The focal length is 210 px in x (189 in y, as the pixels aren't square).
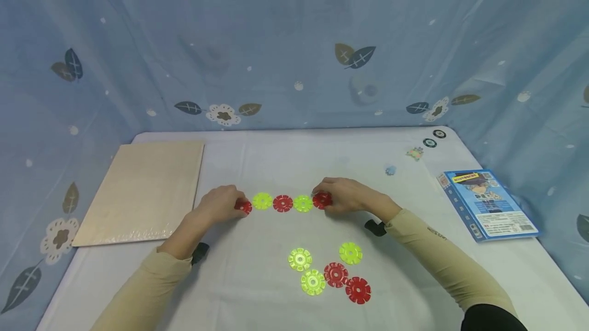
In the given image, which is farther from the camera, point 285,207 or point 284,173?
point 284,173

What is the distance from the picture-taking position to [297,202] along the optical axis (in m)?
0.521

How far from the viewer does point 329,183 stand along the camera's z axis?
0.470 m

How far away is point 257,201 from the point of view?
51.8 cm

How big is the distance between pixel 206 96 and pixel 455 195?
68.1cm

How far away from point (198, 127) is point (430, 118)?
701mm

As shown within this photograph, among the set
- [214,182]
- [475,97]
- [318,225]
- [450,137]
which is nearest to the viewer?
[318,225]

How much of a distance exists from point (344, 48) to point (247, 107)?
279mm

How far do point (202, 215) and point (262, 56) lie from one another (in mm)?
372

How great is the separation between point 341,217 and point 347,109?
32.0 centimetres

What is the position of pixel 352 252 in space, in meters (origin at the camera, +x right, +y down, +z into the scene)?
(0.124, 0.203, 0.455)

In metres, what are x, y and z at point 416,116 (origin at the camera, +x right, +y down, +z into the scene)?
(0.373, -0.166, 0.652)

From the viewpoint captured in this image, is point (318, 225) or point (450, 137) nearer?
point (318, 225)

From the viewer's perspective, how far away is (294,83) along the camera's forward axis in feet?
1.663

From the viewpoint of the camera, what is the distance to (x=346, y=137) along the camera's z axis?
2.177 feet

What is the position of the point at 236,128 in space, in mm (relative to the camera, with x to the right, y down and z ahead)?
(-171, -124, 649)

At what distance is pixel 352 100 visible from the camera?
556 millimetres

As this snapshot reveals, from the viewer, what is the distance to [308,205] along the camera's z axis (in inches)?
20.49

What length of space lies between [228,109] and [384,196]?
0.454m

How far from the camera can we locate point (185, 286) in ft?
1.338

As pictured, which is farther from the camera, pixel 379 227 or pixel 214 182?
pixel 214 182

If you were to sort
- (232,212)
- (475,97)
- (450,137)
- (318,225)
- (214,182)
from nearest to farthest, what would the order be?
(232,212) → (318,225) → (214,182) → (475,97) → (450,137)

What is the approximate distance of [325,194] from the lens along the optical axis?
1.732ft
